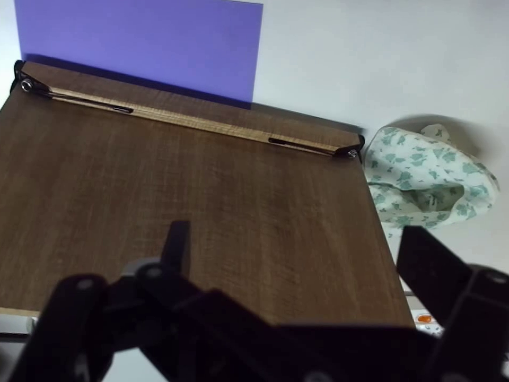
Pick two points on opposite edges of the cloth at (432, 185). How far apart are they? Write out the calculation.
Real size ≈ 11.2 cm
Opposite edges: (418, 133), (444, 225)
Size in the image = √((444 - 418)² + (225 - 133)²) = 96 px
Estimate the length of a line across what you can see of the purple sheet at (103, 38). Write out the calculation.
Real size ≈ 26.2 cm
Opposite edges: (17, 28), (257, 56)
Size in the image = √((257 - 17)² + (56 - 28)²) = 242 px
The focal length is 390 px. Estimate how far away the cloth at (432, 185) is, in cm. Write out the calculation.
Depth = focal length × real size / size in the image = 390 × 11.2 / 96 = 45.5 cm
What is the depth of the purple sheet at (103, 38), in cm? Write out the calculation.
Depth = focal length × real size / size in the image = 390 × 26.2 / 242 = 42.2 cm
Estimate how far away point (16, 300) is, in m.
0.269
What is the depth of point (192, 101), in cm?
44.5
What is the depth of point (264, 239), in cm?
36.2
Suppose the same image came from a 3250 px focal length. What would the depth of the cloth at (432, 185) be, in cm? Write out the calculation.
Depth = focal length × real size / size in the image = 3250 × 11.2 / 96 = 379.2 cm
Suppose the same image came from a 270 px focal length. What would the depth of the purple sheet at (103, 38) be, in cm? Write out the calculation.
Depth = focal length × real size / size in the image = 270 × 26.2 / 242 = 29.2 cm
